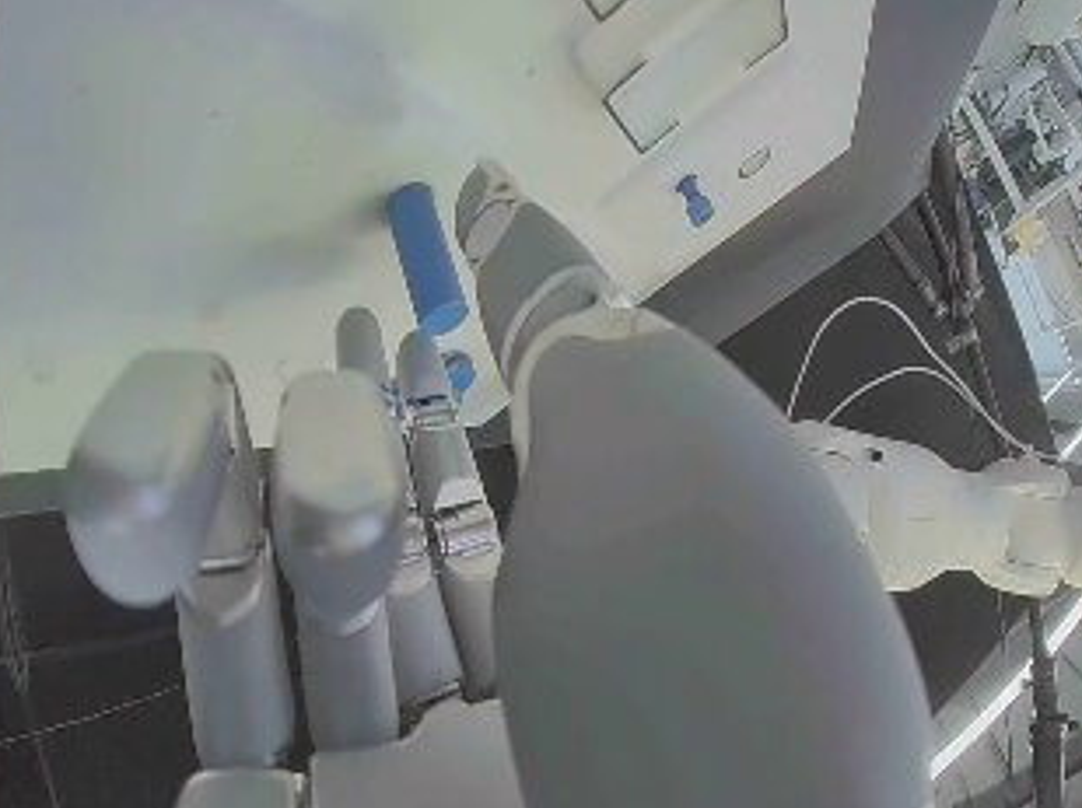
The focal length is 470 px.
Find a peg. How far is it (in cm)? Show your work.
Location: (428, 260)
Edge pixels: (402, 186), (447, 329)
Apparent size = sqrt((447 - 402)^2 + (329 - 186)^2) = 150 px
True size ≈ 4.2 cm
Distance from the camera = focal length * true size / apparent size = 470 * 4.2 / 150 = 13.2 cm
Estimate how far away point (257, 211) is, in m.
0.13
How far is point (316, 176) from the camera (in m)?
0.13
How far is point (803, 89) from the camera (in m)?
0.20
